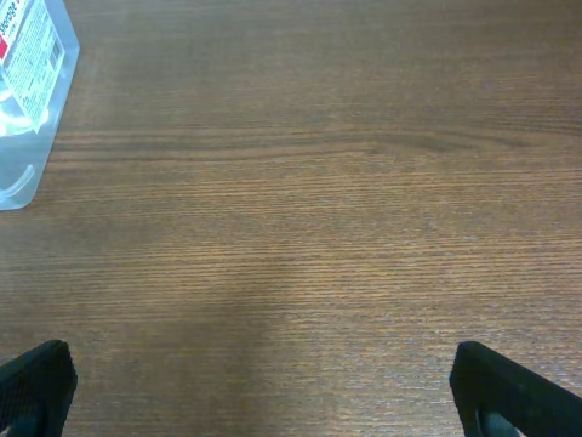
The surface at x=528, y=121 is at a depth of 277 millimeters.
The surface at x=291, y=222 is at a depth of 229 millimeters.
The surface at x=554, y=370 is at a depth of 191 millimeters.
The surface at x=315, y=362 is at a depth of 188 millimeters.
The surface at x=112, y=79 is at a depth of 293 millimeters.
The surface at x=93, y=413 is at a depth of 172 millimeters.
